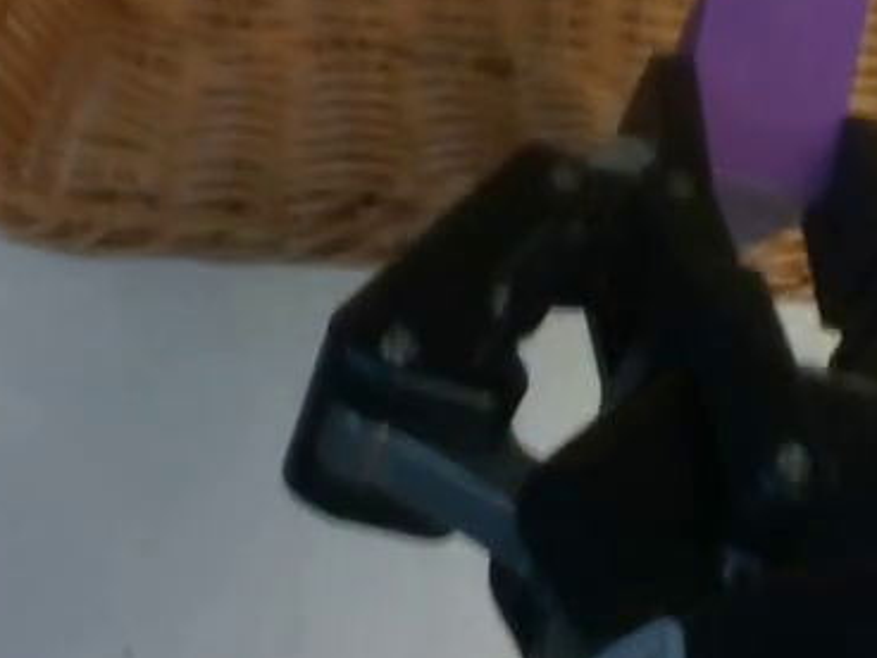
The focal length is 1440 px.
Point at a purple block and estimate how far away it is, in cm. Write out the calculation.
Pixel: (787, 79)
Edge pixels: (699, 78), (843, 121)
Span in the image = sqrt((843 - 699)^2 + (121 - 78)^2) = 150 px
True span: about 2.3 cm
Depth = focal length * true span / span in the image = 1440 * 2.3 / 150 = 22.1 cm
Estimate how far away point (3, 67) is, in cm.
30.6
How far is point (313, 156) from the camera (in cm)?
31.9
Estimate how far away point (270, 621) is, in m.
0.427
